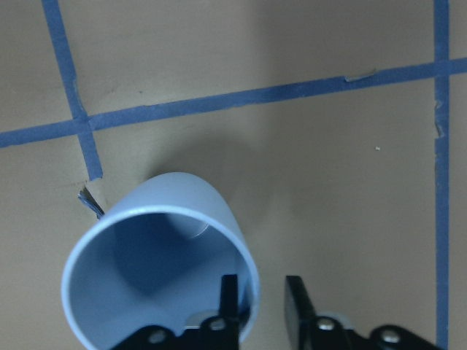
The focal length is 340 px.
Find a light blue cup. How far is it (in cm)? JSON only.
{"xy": [149, 265], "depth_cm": 20.2}
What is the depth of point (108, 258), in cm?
17.6
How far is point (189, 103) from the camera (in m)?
0.222
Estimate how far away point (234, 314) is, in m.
0.122
